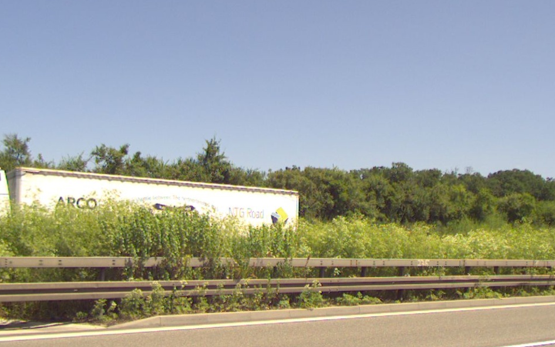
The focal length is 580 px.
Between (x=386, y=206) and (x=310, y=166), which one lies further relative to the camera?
(x=386, y=206)

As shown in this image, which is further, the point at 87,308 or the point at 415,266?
the point at 415,266

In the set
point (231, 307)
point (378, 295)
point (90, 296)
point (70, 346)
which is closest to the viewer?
point (70, 346)

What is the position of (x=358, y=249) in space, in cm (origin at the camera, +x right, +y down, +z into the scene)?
(196, 180, 1431)

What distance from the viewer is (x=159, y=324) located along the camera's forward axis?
9.81m

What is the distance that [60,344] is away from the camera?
7.68m

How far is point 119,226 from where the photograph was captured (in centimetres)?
1069

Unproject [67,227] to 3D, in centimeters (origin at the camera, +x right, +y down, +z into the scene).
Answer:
(-374, 91, 994)

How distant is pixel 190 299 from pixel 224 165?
30474 mm

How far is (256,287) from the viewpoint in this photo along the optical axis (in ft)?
39.0

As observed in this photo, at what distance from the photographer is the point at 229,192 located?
27.2 meters

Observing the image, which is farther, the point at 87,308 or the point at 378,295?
the point at 378,295

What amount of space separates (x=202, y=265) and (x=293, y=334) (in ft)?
10.0

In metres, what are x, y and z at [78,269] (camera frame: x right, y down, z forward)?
(-3.76, 1.71, 10.49)

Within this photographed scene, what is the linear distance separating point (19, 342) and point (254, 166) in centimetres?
3783

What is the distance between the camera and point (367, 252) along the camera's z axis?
48.0 ft

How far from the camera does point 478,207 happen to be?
204 feet

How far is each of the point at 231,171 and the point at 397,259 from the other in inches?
1164

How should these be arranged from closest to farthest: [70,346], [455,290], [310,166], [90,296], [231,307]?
[70,346] → [90,296] → [231,307] → [455,290] → [310,166]

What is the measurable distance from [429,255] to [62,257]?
31.9 ft

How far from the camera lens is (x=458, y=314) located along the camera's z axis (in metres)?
12.5

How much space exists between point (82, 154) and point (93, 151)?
1007 millimetres

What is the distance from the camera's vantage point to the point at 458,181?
58.9 m
